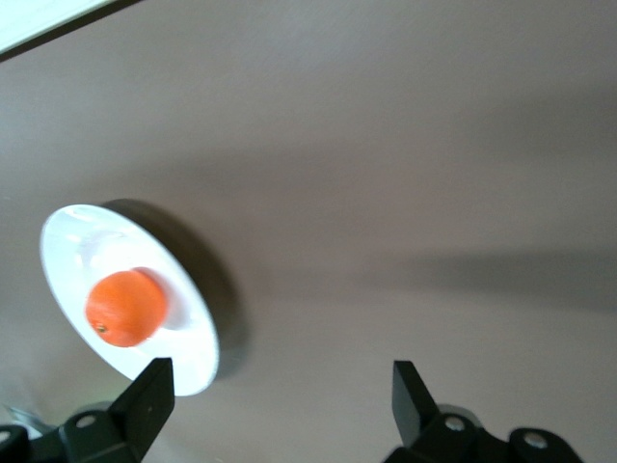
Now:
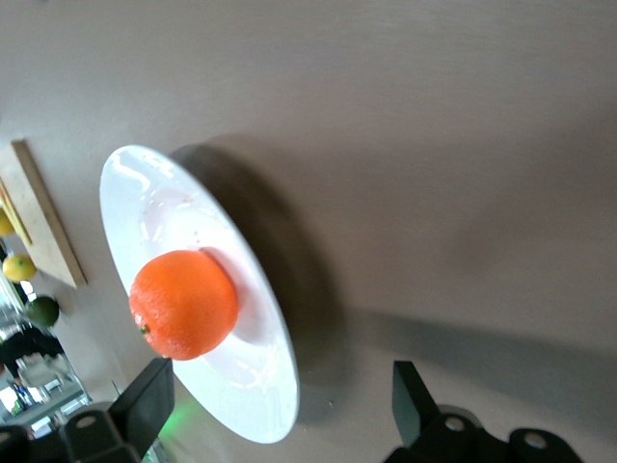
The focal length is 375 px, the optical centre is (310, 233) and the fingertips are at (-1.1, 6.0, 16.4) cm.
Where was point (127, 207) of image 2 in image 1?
[65, 247]
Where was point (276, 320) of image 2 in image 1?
[202, 307]
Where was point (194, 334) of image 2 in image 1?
[141, 327]
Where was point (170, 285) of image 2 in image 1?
[122, 296]
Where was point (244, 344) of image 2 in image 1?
[169, 331]
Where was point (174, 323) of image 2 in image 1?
[128, 321]
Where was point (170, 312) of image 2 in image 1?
[125, 314]
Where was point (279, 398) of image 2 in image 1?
[198, 365]
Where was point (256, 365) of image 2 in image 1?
[179, 344]
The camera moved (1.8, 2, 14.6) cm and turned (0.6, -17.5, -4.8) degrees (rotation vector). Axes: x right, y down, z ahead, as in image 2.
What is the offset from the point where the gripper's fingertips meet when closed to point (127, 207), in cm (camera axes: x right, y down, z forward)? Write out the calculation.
Same point in image 1: (65, 247)
Lens distortion: small
With the camera's turn undone = (65, 247) rotated by (-0.6, 17.5, 4.8) degrees = (204, 235)
Disparity in x = 204 − 127 = 77 px
Pixels from centre = 204 − 310 = -106 px
Depth = (focal length × move right − pixels from centre × move ahead) / disparity = (375 × 1.8 − (-106) × 14.6) / 77 = (675 − (-1547.6)) / 77 = 2222.6 / 77 = 28.9 cm
Right of the camera = (x − centre x) × depth / focal length = (127 − 310) × 28.9 / 375 = -14.1 cm
Down from the camera = (y − centre y) × depth / focal length = (207 − 233) × 28.9 / 375 = -2.0 cm
Offset = (right, down, depth) − fingertips = (-14.1, -2.0, 28.9) − (-1.1, 6.0, 16.4) = (-13.0, -8.0, 12.5) cm
Between the fingers? no
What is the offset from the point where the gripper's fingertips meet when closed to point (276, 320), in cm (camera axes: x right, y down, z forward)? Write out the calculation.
Same point in image 1: (202, 307)
Lens distortion: small
With the camera's turn undone = (202, 307) rotated by (-0.6, 17.5, 4.8) degrees = (313, 304)
Disparity in x = 313 − 276 = 37 px
Pixels from centre = 313 − 310 = 3 px
Depth = (focal length × move right − pixels from centre × move ahead) / disparity = (375 × 1.8 − 3 × 14.6) / 37 = (675 − 43.8) / 37 = 631.2 / 37 = 17.1 cm
Right of the camera = (x − centre x) × depth / focal length = (276 − 310) × 17.1 / 375 = -1.6 cm
Down from the camera = (y − centre y) × depth / focal length = (320 − 233) × 17.1 / 375 = 4.0 cm
Offset = (right, down, depth) − fingertips = (-1.6, 4.0, 17.1) − (-1.1, 6.0, 16.4) = (-0.5, -2.0, 0.7) cm
Between the fingers? no
